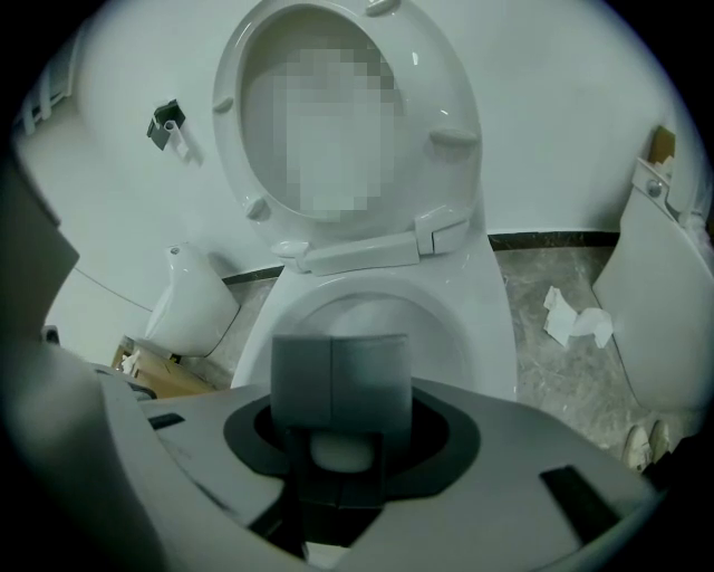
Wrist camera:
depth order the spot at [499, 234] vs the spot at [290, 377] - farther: the spot at [499, 234]
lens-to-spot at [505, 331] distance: 5.2 inches
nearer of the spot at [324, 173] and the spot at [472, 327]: the spot at [472, 327]
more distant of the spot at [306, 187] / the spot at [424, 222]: the spot at [306, 187]
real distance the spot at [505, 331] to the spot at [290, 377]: 7.5 inches
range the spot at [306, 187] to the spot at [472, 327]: 11.5 inches
